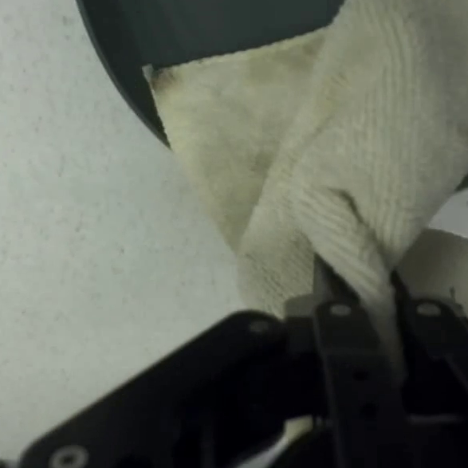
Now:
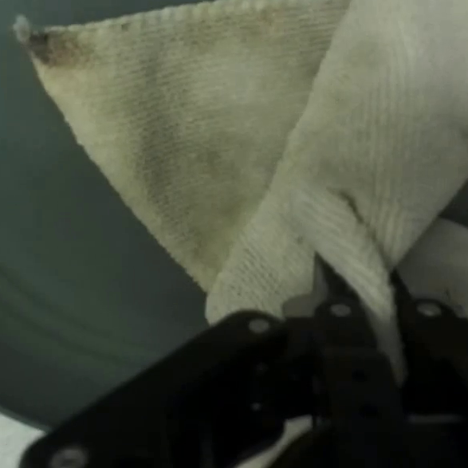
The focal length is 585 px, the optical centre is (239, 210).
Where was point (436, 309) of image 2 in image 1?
on the gripper
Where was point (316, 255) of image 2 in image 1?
moved
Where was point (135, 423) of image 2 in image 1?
on the gripper
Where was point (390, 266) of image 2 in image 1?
on the gripper
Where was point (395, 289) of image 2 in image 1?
on the gripper
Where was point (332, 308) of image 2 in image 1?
on the gripper
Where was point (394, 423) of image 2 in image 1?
on the gripper
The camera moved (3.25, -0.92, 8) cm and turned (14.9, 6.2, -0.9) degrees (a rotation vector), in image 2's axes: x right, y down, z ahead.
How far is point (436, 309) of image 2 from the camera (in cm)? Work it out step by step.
Same point in image 1: it moves with the camera, so can't triangulate
Depth ≈ 12.8 cm
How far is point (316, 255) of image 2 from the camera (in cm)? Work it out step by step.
Same point in image 1: it moved, so can't triangulate
Depth ≈ 15.9 cm
